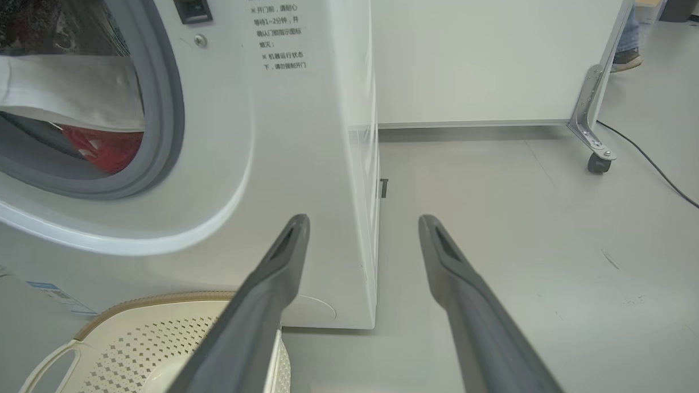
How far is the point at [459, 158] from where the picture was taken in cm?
About 76.9 cm.
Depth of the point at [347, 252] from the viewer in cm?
About 29.2 cm.
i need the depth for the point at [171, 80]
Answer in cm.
About 20.1 cm.
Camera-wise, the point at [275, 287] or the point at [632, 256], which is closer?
The point at [275, 287].
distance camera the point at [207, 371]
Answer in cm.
About 5.1 cm.
